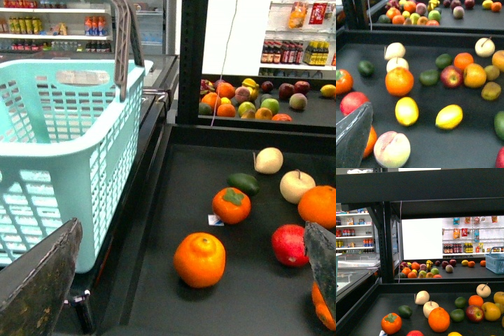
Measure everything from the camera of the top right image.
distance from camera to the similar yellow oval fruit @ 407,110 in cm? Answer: From where the picture was taken, the similar yellow oval fruit @ 407,110 is about 57.4 centimeters away.
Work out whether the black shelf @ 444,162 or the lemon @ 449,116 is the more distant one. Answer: As for the black shelf @ 444,162 and the lemon @ 449,116, the farther away is the lemon.
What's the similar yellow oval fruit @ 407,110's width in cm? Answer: Width-wise, the similar yellow oval fruit @ 407,110 comes in at 7.1 centimeters.
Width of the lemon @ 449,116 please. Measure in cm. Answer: Width-wise, the lemon @ 449,116 comes in at 8.9 centimeters.
